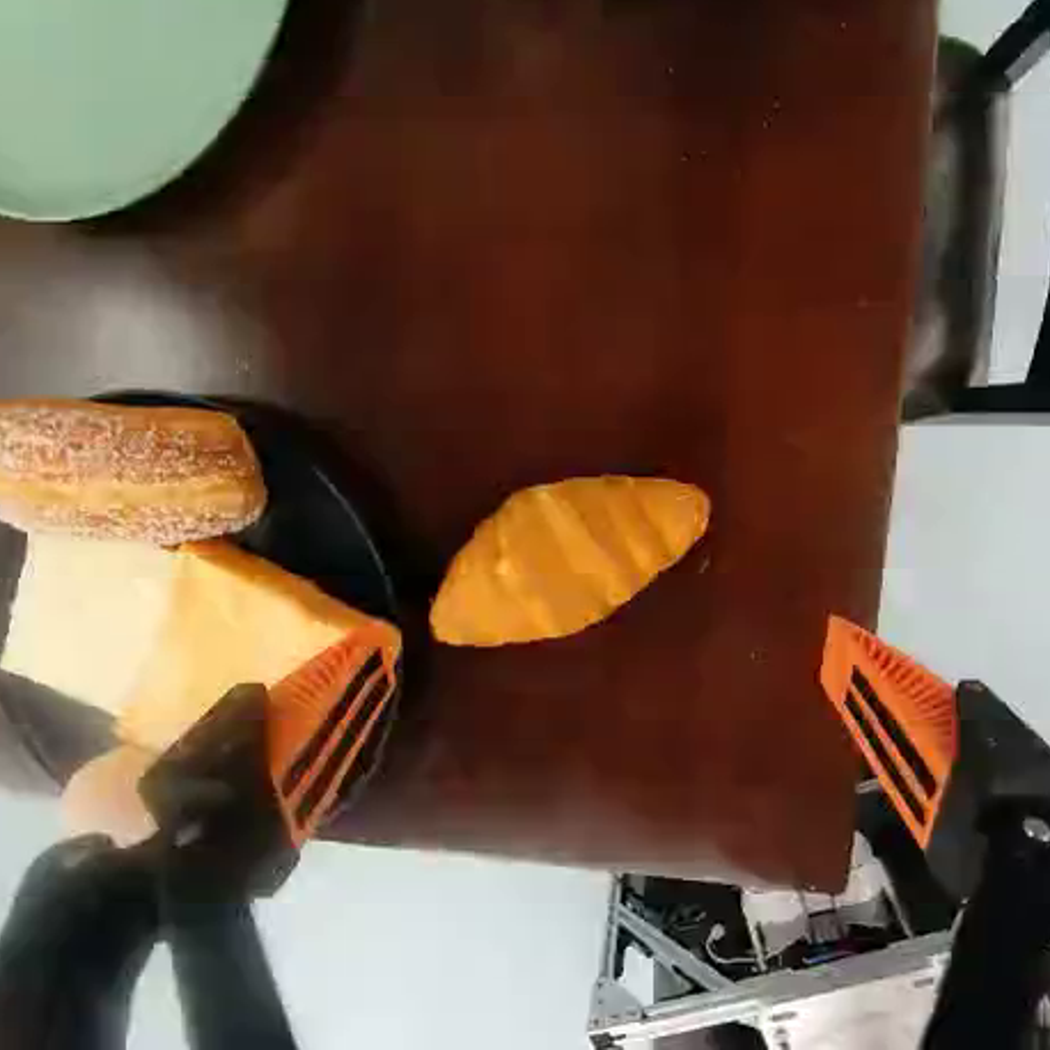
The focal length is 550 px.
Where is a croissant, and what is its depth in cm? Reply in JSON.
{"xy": [571, 560], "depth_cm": 23.3}
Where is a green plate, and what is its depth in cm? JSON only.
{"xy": [81, 63], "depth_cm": 25.6}
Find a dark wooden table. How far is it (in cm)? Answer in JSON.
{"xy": [769, 296], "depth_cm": 24.5}
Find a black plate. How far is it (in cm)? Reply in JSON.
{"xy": [317, 516], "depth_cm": 27.8}
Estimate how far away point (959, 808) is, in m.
0.11
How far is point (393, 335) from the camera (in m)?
0.27
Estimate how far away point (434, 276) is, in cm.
26.0
